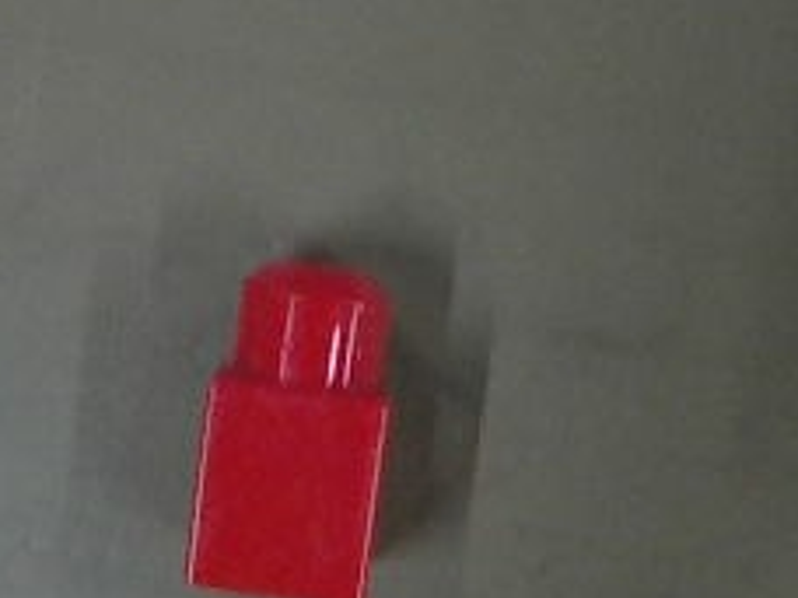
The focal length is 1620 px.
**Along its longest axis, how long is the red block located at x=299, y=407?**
57 millimeters.

